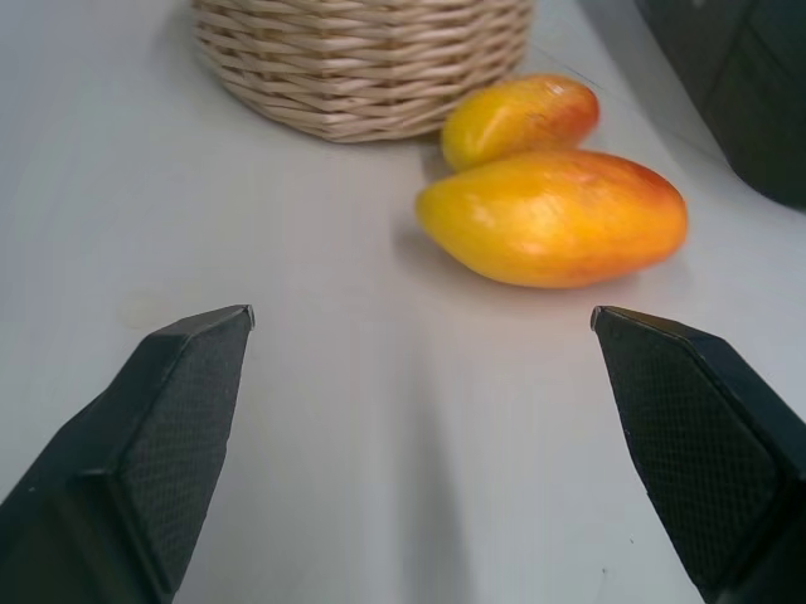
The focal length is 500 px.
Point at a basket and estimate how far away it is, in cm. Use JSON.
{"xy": [343, 69], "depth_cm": 22.5}
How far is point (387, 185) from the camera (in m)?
0.25
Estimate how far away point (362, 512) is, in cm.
15.7
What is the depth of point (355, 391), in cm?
18.5
